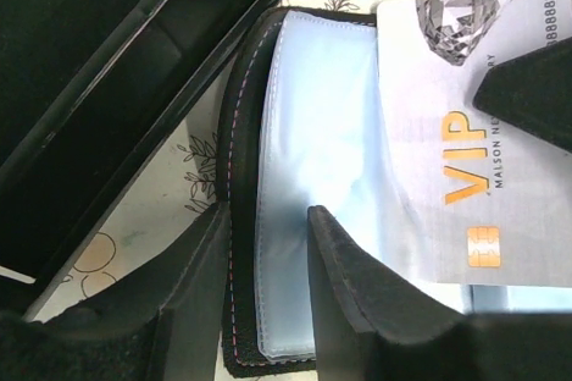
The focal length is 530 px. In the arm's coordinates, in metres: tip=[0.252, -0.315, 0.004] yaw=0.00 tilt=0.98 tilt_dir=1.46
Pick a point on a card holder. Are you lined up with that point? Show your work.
Card holder: pixel (257, 355)
Where the gripper would land if it went straight down: (269, 217)
Error right in the picture ≈ -0.004 m
Error up in the picture ≈ -0.038 m
Picture right, in the arm's axes = (cos(yaw), sin(yaw)) = (cos(0.00), sin(0.00)) = (1.000, 0.000)
Picture up, in the arm's axes = (-sin(yaw), cos(yaw)) = (0.000, 1.000)
Move = error right × picture right + error up × picture up = -0.004 × (1.000, 0.000) + (-0.038) × (0.000, 1.000) = (-0.004, -0.038) m
Target = tip + move = (0.252, -0.315) + (-0.004, -0.038) = (0.248, -0.353) m
Length of the move = √((-0.004)² + (-0.038)²) = 0.038 m
Lined up (within 0.02 m)? 0.038 ≥ 0.02, so no
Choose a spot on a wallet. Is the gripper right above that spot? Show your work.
Wallet: pixel (301, 136)
Where the gripper would land if it went straight down: (269, 217)
Error right in the picture ≈ 0.008 m
Error up in the picture ≈ 0.023 m
Picture right, in the arm's axes = (cos(yaw), sin(yaw)) = (cos(0.00), sin(0.00)) = (1.000, 0.000)
Picture up, in the arm's axes = (-sin(yaw), cos(yaw)) = (0.000, 1.000)
Move = error right × picture right + error up × picture up = 0.008 × (1.000, 0.000) + 0.023 × (0.000, 1.000) = (0.008, 0.023) m
Target = tip + move = (0.252, -0.315) + (0.008, 0.023) = (0.260, -0.292) m
Length of the move = √(0.008² + 0.023²) = 0.024 m
Lined up (within 0.02 m)? 0.024 ≥ 0.02, so no
